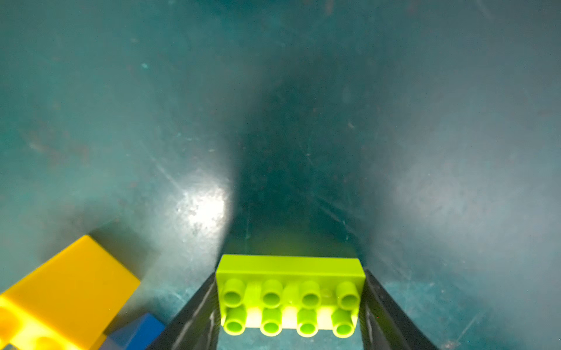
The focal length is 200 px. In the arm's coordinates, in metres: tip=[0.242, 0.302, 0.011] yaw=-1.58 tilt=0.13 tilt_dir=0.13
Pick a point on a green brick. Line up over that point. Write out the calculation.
Green brick: at (277, 293)
Going straight down, the gripper lands at: (283, 284)
Offset right in the picture ~ -0.002 m
Offset up in the picture ~ 0.012 m (as if seen from straight overhead; perspective puts the point's pixel below the landing spot)
Picture right, in the arm's axes = (cos(yaw), sin(yaw)) = (cos(-1.58), sin(-1.58)) = (-0.009, -1.000)
Picture up, in the arm's axes = (-sin(yaw), cos(yaw)) = (1.000, -0.009)
Move = offset right * picture right + offset up * picture up = -0.002 * (-0.009, -1.000) + 0.012 * (1.000, -0.009) = (0.012, 0.002) m
Target = tip + move = (0.242, 0.302) + (0.012, 0.002) = (0.254, 0.304) m
Distance to move = sqrt(0.012**2 + 0.002**2) = 0.012 m
Already lined up (within 0.02 m)? 0.012 < 0.02, so yes
